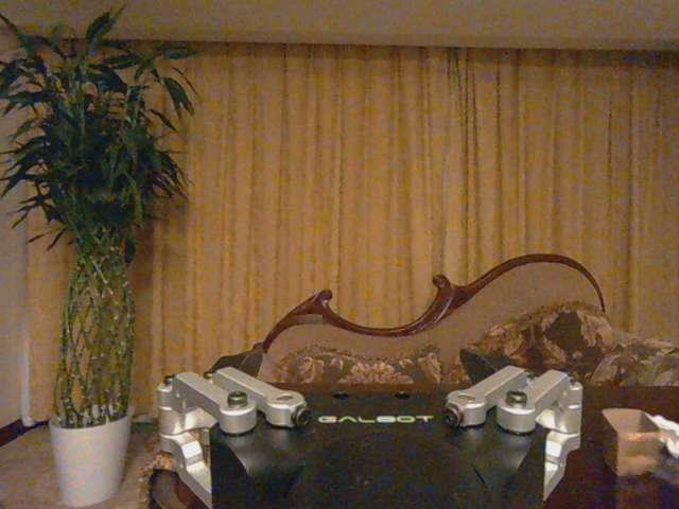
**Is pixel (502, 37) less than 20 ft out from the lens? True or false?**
True

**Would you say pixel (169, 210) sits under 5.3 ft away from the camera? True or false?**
False

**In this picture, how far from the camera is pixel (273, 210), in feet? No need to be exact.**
8 ft

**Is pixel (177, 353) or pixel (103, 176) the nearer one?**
Pixel (103, 176)

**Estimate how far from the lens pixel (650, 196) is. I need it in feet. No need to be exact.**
8 ft

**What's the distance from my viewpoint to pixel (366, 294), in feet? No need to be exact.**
8 ft

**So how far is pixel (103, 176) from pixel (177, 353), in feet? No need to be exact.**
4 ft

